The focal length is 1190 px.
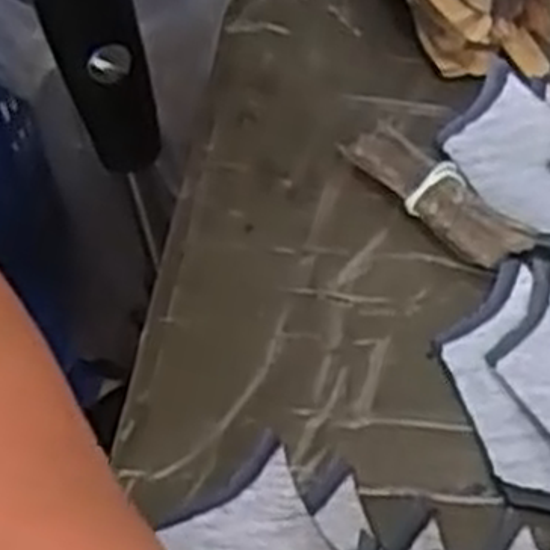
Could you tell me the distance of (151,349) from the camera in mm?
468

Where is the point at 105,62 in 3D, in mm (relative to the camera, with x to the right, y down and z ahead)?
(-118, -148, 829)

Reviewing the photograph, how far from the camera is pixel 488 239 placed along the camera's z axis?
0.471 meters

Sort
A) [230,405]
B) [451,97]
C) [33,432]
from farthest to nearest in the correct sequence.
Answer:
[451,97], [230,405], [33,432]

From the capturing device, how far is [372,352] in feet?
1.507

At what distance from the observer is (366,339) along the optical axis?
46.5 centimetres

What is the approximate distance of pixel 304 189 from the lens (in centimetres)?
51.9

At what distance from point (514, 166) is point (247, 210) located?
0.392ft

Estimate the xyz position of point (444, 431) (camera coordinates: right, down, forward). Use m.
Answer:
(0.062, 0.057, 0.434)

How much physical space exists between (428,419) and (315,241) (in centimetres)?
9.9

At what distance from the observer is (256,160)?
532mm

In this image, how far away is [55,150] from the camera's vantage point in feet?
3.428

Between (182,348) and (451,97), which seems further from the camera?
(451,97)

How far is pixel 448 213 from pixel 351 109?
0.099 m

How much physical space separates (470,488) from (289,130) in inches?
8.04

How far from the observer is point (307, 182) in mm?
522

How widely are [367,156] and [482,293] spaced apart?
8.1 cm

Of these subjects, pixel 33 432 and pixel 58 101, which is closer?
pixel 33 432

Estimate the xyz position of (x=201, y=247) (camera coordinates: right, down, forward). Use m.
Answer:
(-0.031, -0.012, 0.503)

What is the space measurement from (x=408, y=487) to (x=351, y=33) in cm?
26.8

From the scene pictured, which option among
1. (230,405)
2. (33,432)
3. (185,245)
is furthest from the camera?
(185,245)

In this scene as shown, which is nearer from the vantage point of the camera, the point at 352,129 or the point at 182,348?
the point at 182,348

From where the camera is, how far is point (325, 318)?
472mm
